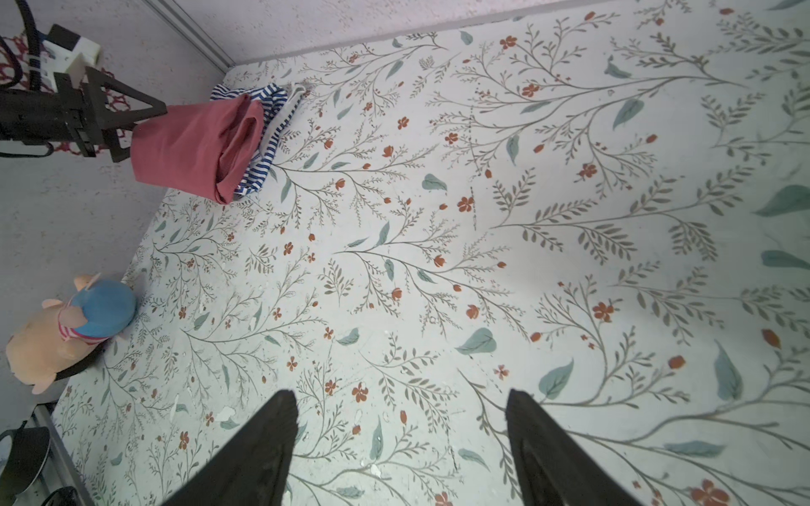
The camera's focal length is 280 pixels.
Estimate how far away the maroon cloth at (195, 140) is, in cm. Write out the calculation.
Physical size ≈ 13.2 cm
Opposite edges: (182, 190), (206, 102)
Apparent size = √((206 − 182)² + (190 − 102)²) = 91 px
Distance = focal length × physical size ÷ apparent size = 280 × 13.2 ÷ 91 = 40.6 cm
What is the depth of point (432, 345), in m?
0.26
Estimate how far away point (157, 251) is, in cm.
51.9
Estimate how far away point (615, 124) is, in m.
0.25
